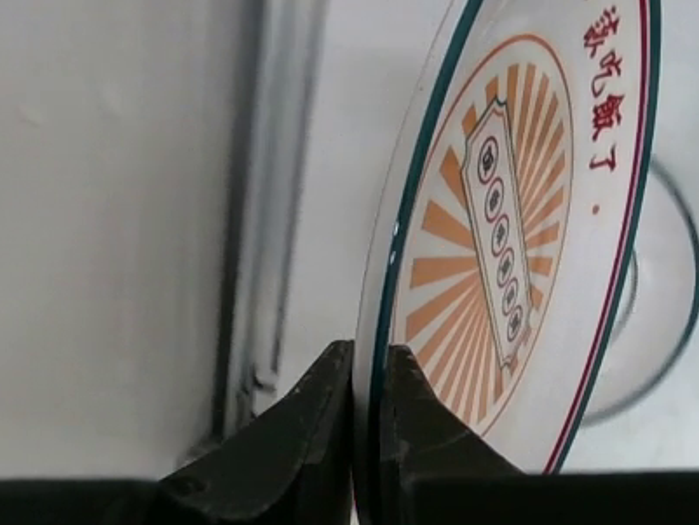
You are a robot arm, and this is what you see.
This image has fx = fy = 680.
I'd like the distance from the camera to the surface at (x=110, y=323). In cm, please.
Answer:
The camera is 45.7 centimeters from the surface at (x=110, y=323).
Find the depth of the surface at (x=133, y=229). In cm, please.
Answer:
About 46.1 centimeters from the camera.
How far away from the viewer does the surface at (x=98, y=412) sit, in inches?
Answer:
18.1 inches.
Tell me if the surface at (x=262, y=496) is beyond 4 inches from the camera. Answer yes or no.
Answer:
no
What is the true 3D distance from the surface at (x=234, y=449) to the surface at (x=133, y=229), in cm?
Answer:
Approximately 39.7 centimeters.
